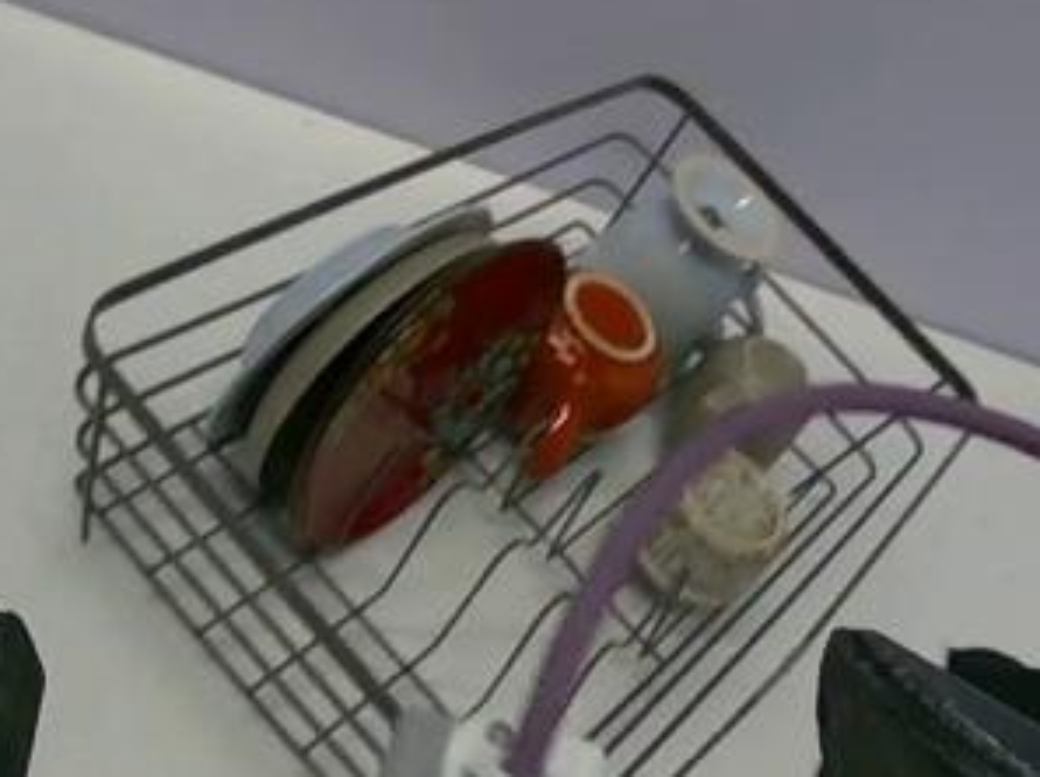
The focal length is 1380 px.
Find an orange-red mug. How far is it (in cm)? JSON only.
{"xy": [597, 372], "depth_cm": 62.4}
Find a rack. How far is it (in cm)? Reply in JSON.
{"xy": [425, 617], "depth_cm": 59.7}
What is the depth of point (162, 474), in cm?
55.1
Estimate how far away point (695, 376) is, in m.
0.70
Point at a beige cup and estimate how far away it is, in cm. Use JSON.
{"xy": [719, 533], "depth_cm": 62.0}
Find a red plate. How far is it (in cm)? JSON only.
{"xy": [439, 376], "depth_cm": 57.5}
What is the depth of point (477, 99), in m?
0.76
